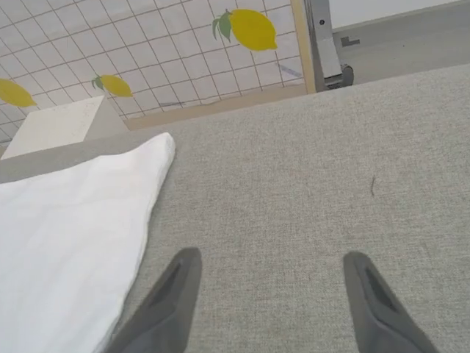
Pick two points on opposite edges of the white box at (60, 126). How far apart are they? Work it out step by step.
Actual size ≈ 25.1 cm
Opposite edges: (13, 137), (117, 113)
Size in the image = √((117 - 13)² + (137 - 113)²) = 107 px
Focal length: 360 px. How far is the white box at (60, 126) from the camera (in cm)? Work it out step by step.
Distance from the camera = focal length · actual size / size in the image = 360 · 25.1 / 107 = 84.4 cm
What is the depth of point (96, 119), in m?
0.81
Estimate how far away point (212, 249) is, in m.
0.21
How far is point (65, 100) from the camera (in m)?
0.88
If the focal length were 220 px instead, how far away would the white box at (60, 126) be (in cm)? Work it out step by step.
Distance from the camera = focal length · actual size / size in the image = 220 · 25.1 / 107 = 51.6 cm
